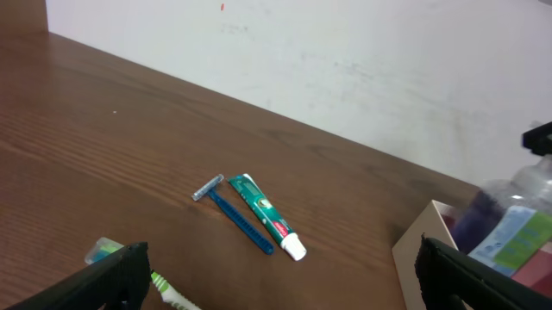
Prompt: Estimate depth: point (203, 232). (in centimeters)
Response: It's about 30.0 centimeters away.

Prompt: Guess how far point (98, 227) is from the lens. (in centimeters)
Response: Roughly 26.6 centimeters from the viewpoint.

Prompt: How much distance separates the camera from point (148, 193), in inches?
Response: It's about 12.7 inches away.

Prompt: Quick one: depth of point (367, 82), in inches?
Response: Roughly 22.3 inches from the viewpoint.

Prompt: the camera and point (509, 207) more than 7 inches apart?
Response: Yes

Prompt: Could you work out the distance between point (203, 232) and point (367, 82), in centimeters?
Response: About 43.9 centimeters.

